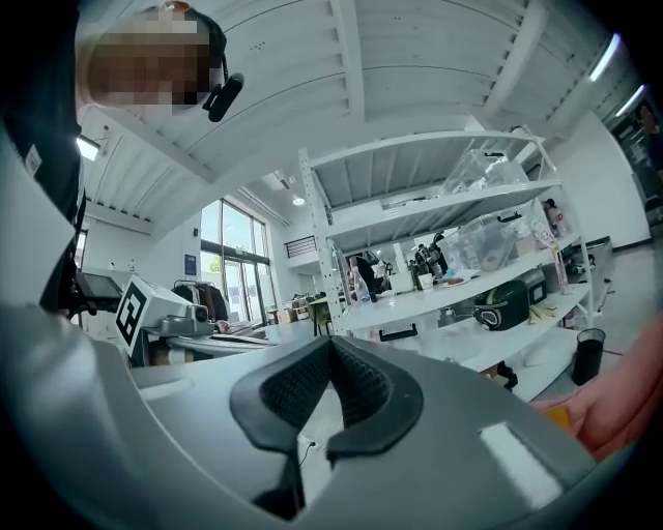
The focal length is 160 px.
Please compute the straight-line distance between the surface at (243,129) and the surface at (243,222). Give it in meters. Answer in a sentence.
The surface at (243,129) and the surface at (243,222) are 4.50 m apart.

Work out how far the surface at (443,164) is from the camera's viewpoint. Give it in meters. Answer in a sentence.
From where the picture was taken, the surface at (443,164) is about 0.96 m away.

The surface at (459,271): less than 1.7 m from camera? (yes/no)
Yes

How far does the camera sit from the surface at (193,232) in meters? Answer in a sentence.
The distance from the camera to the surface at (193,232) is 2.84 m.

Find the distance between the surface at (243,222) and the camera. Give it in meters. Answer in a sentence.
The surface at (243,222) is at a depth of 5.12 m.

